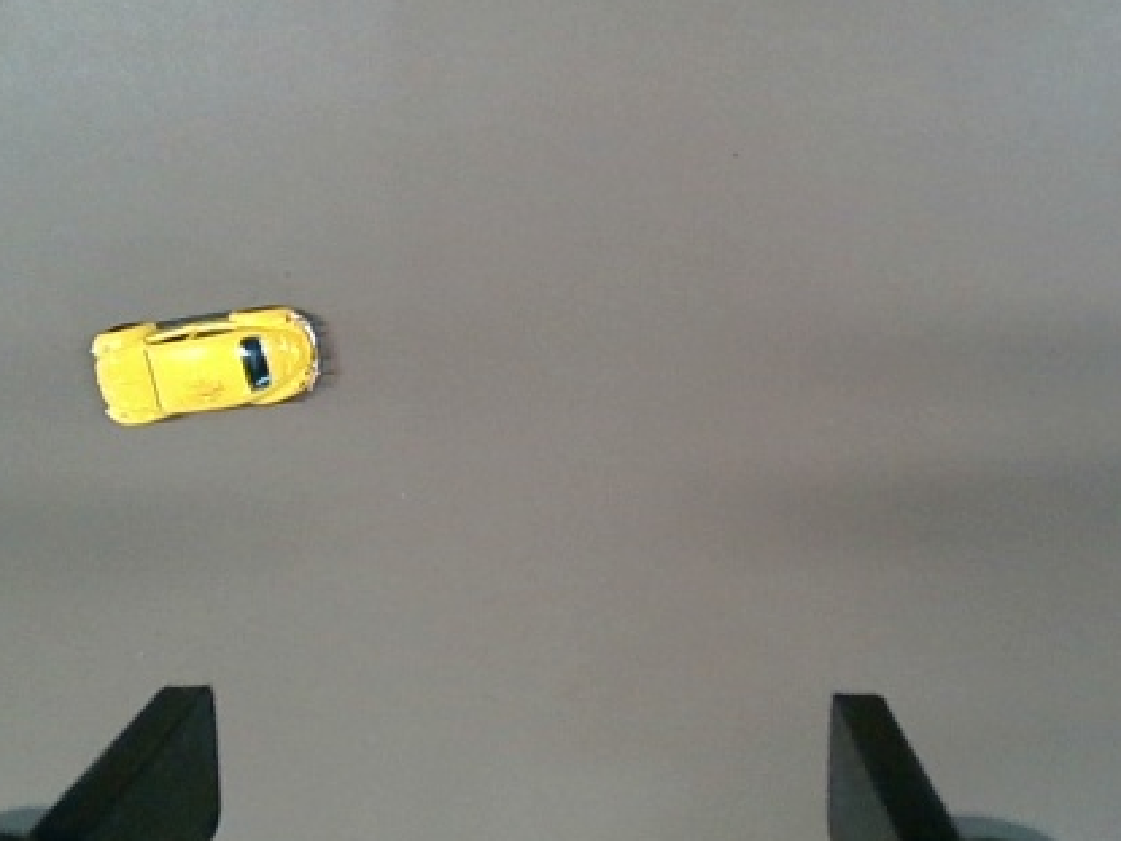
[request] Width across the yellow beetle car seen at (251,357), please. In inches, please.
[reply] 1.8 in
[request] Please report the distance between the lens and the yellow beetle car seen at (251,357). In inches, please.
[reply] 19.4 in
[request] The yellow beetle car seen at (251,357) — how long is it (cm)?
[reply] 10.7 cm
